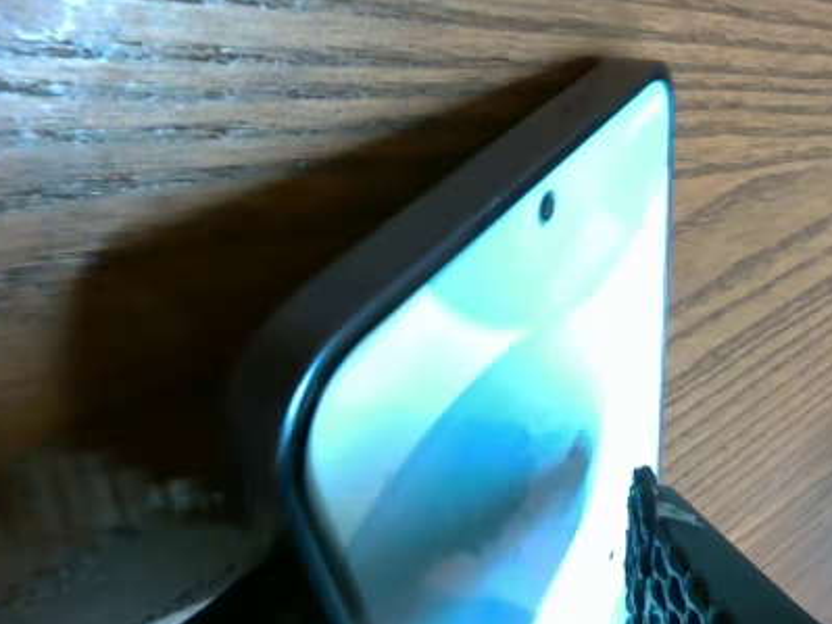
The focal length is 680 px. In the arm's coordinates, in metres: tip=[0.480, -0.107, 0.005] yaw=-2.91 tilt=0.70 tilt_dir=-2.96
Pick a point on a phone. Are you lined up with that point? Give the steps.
Phone: at (447, 382)
Where the gripper would land if lowered straight down: (503, 512)
Error right in the picture ≈ -0.011 m
Error up in the picture ≈ 0.030 m
Picture right, in the arm's axes = (cos(yaw), sin(yaw)) = (cos(-2.91), sin(-2.91)) = (-0.973, -0.230)
Picture up, in the arm's axes = (-sin(yaw), cos(yaw)) = (0.230, -0.973)
Move = error right × picture right + error up × picture up = -0.011 × (-0.973, -0.230) + 0.030 × (0.230, -0.973) = (0.018, -0.027) m
New position = tip + move = (0.480, -0.107) + (0.018, -0.027) = (0.498, -0.134) m
Length of the move = √(0.018² + (-0.027)²) = 0.032 m
Lined up (within 0.02 m)? 0.032 ≥ 0.02, so no
